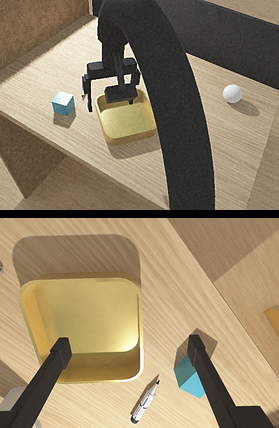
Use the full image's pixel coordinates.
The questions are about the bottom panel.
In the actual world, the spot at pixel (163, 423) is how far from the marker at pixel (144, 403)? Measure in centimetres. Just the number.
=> 10.8
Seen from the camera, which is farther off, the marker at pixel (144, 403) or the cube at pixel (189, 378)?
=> marker
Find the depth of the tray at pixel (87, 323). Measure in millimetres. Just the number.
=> 318
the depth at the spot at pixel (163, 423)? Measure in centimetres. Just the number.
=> 45.6
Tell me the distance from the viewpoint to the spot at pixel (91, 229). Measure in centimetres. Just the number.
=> 25.5
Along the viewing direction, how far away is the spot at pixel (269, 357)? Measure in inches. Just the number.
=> 60.0
